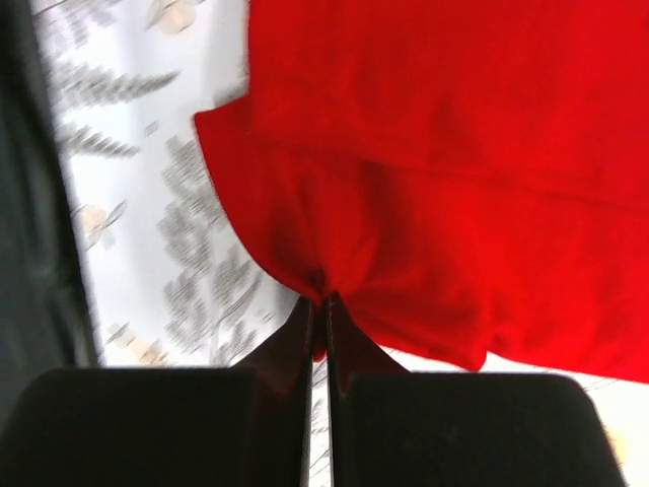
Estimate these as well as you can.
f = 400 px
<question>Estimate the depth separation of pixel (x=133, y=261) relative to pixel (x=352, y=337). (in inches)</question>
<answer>1.9 inches</answer>
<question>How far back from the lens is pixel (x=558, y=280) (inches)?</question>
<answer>6.0 inches</answer>
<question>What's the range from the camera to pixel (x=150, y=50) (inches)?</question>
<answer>4.6 inches</answer>
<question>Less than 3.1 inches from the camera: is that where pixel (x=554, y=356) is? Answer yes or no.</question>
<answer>no</answer>
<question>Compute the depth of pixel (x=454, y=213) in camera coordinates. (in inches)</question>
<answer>5.4 inches</answer>
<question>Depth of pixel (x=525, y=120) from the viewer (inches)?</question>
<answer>5.0 inches</answer>
